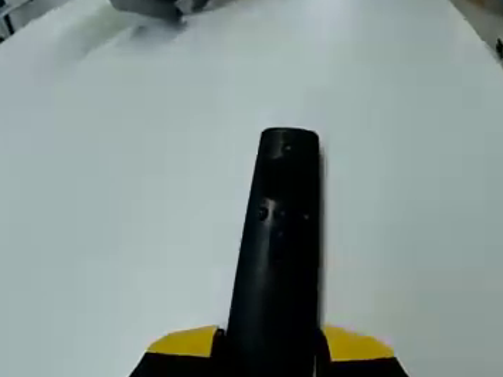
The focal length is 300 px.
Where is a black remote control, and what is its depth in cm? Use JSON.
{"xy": [272, 330], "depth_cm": 10.3}
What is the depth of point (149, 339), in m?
0.116
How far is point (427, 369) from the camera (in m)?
0.102
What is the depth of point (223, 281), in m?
0.136
